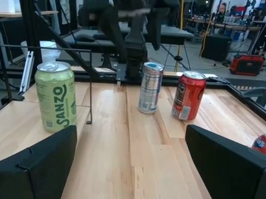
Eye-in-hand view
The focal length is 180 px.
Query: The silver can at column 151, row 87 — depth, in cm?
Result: Approximately 47 cm.
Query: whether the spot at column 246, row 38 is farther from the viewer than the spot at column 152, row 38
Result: Yep
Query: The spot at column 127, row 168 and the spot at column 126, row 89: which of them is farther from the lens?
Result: The spot at column 126, row 89 is the farther one.
